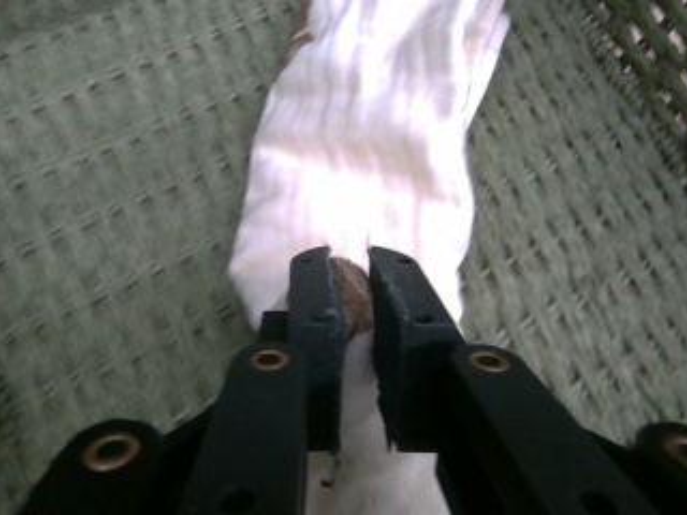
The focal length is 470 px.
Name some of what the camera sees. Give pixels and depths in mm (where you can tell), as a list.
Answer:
- green basket (13, 215): 154 mm
- white cloth (370, 162)

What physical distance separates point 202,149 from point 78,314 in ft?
0.23

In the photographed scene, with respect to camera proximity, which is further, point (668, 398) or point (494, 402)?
point (668, 398)

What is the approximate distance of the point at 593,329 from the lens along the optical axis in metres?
0.16

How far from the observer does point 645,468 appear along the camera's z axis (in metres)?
0.06

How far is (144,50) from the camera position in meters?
0.17

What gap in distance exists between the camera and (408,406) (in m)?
0.08

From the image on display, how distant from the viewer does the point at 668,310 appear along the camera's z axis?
0.547ft

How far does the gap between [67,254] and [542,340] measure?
16.5cm

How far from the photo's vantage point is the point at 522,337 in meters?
0.16

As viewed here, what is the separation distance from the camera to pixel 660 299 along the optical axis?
0.549 feet

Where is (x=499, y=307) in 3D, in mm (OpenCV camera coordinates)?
(53, 17, 163)

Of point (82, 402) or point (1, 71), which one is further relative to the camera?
point (1, 71)

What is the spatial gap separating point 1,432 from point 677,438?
16.9 centimetres

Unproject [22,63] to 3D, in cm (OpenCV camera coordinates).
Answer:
(-12.2, -7.4, 16.6)

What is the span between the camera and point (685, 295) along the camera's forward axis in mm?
168

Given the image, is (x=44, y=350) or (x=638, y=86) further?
(x=638, y=86)

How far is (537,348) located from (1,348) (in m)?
0.18
